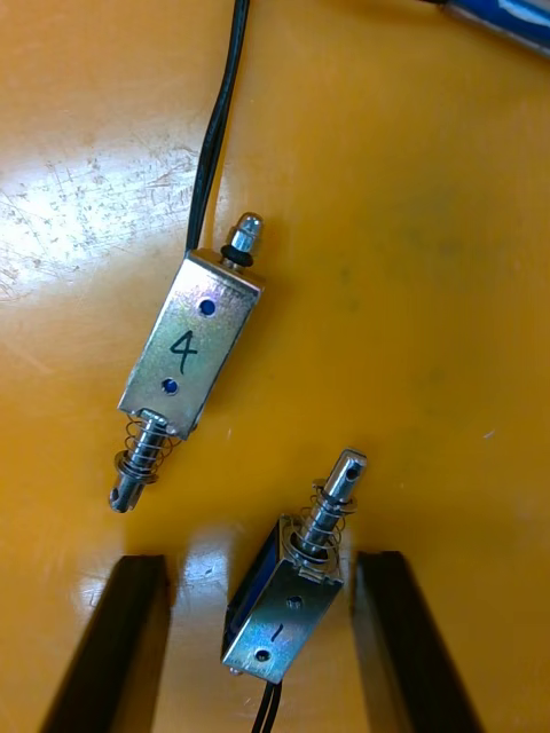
- Given point column 449, row 583 and point column 284, row 84, return the one closer to the camera.
- Out of point column 449, row 583 and point column 284, row 84, closest to the camera is point column 284, row 84.
- Given point column 400, row 241 and point column 174, row 609, return the one closer to the camera.
- Out of point column 400, row 241 and point column 174, row 609, closest to the camera is point column 400, row 241.
- Need depth of point column 328, row 294 from the camera. I need it in inches.
- The camera is separated from point column 328, row 294 by 3.4 inches.
- Depth estimate for point column 115, row 417, please. I need it in inches.
- The estimated depth of point column 115, row 417 from the camera is 3.7 inches.
